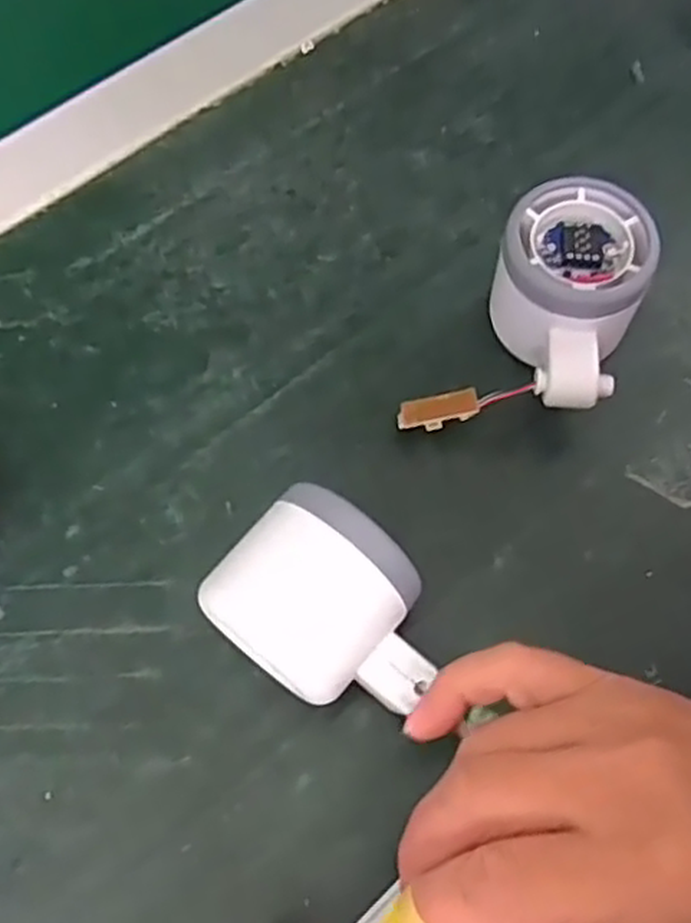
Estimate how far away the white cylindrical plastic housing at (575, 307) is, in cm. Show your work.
Opposite edges: (576, 176), (577, 410)
Actual size ≈ 9.3 cm
Size in the image = sqrt((577 - 576)^2 + (410 - 176)^2) = 234 px
Focal length ≈ 810 px
Distance from the camera = focal length * actual size / size in the image = 810 * 9.3 / 234 = 32.2 cm
